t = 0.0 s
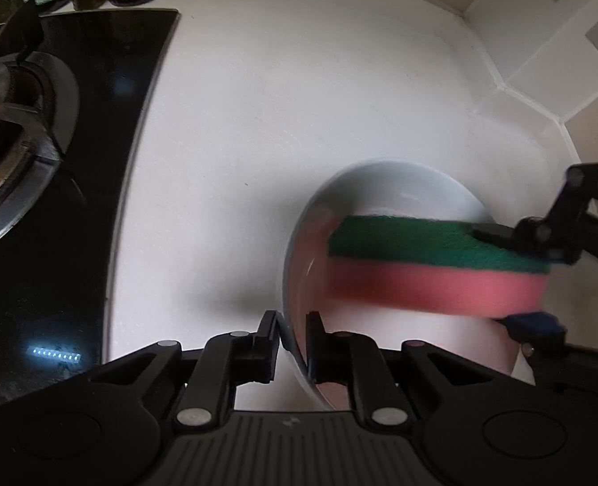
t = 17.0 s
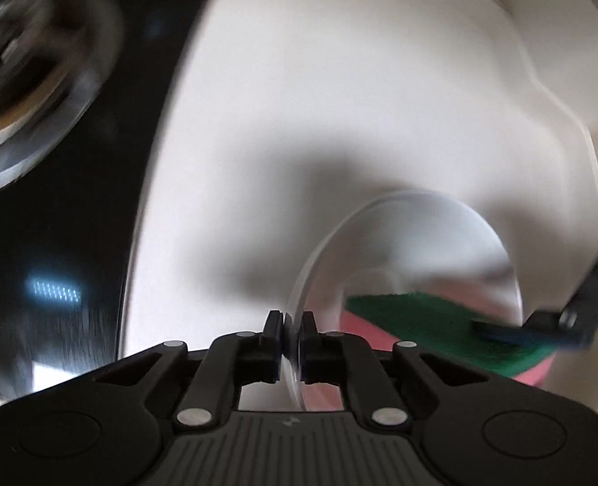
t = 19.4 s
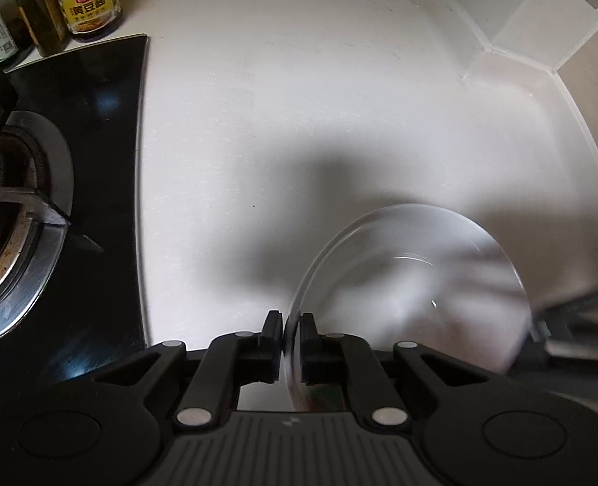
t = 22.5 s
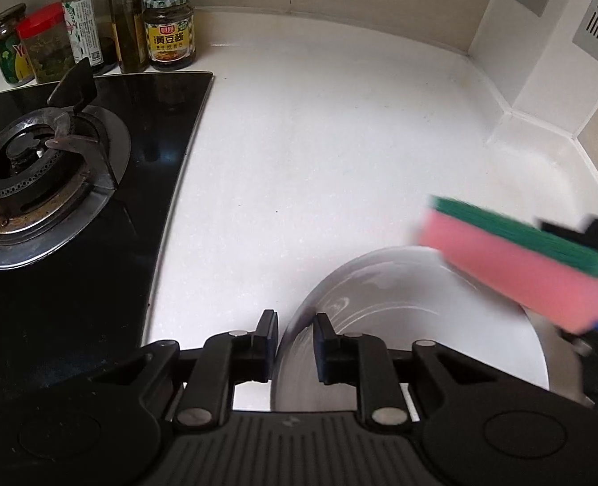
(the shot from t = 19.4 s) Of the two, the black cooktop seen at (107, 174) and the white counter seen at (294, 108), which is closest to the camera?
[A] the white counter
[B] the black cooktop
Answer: B
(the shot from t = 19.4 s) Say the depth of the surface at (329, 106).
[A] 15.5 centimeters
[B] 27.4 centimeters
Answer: B
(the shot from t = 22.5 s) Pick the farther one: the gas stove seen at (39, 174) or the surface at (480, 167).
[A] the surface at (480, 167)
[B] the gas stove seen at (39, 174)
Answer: A
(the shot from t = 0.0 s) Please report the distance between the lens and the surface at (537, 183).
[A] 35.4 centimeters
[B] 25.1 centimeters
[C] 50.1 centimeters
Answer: A
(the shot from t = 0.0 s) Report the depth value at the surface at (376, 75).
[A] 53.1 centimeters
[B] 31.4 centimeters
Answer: B
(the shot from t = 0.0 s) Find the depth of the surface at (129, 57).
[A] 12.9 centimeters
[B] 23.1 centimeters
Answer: B
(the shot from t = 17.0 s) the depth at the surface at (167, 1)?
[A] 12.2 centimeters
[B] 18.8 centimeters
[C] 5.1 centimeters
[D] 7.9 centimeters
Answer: B
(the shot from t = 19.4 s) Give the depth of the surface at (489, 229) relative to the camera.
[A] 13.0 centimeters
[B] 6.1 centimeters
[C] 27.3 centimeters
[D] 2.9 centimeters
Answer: C
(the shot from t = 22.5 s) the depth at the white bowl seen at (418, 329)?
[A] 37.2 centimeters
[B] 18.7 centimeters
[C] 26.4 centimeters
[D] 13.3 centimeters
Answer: B
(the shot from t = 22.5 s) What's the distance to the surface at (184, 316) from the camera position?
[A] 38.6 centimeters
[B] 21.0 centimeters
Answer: B
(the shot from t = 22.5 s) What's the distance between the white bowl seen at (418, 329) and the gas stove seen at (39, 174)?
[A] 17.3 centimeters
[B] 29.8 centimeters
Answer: B
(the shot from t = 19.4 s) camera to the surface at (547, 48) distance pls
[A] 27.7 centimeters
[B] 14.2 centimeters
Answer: A
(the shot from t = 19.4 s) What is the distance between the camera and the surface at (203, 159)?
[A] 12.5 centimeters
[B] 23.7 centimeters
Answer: B
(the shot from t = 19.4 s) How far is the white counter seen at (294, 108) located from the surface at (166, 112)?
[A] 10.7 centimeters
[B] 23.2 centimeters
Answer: A
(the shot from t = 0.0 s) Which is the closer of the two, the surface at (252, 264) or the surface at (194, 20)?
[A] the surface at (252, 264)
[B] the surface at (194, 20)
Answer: A
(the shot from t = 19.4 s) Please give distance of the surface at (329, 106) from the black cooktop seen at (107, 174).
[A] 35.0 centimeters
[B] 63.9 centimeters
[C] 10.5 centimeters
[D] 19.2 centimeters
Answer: D
